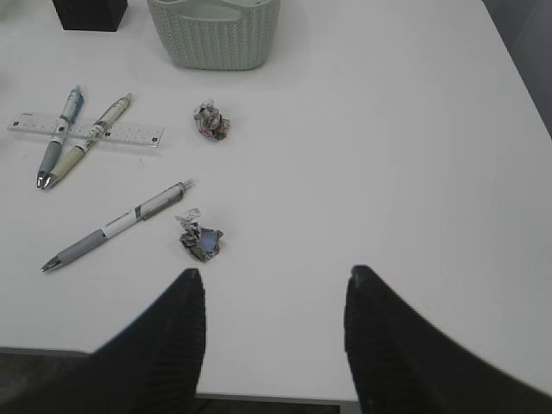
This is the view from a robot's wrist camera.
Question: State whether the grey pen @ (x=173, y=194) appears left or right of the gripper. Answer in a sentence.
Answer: For the grey pen @ (x=173, y=194), it's left.

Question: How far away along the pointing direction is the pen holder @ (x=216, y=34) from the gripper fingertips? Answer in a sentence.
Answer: I'd say 0.407m.

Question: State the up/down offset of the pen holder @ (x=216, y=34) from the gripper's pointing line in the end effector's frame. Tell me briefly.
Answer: Estimate: 0.035m up.

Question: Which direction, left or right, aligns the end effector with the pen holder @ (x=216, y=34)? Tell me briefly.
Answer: Left.

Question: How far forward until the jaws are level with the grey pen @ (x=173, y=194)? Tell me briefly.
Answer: Estimated 0.269m.

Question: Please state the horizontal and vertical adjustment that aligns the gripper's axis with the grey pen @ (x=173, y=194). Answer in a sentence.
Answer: You'd move 0.090m left and 0.097m down.

